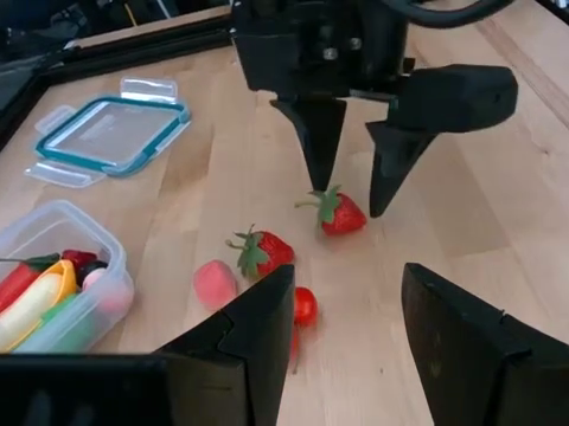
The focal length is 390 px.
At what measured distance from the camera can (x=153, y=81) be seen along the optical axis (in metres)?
0.496

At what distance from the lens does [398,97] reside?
21.4 cm

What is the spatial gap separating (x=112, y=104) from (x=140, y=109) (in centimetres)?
5.4

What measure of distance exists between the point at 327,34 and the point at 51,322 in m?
0.229

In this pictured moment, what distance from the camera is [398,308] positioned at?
243 mm

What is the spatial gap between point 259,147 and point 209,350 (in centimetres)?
34.4

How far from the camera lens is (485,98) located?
0.190 metres

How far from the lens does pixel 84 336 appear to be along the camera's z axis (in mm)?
271

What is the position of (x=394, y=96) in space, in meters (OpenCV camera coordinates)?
(0.068, -0.072, 0.233)

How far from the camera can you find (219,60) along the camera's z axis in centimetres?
55.2

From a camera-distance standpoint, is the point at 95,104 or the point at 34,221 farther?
the point at 95,104

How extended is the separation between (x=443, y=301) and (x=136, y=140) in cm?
43.2

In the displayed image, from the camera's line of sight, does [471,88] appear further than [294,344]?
No

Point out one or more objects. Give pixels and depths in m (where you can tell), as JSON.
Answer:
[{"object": "small red toy strawberry", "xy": [343, 213], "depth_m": 0.285}, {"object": "clear square plastic container", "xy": [23, 284]}, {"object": "yellow banana", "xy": [8, 322], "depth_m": 0.273}]

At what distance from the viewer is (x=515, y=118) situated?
33.5cm

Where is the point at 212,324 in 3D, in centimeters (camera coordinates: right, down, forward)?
(-1.3, 2.0, 7.1)

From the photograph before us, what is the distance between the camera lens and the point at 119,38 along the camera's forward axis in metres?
0.681

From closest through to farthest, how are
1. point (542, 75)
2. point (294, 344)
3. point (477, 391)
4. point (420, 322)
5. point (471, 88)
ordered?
point (477, 391)
point (420, 322)
point (471, 88)
point (294, 344)
point (542, 75)
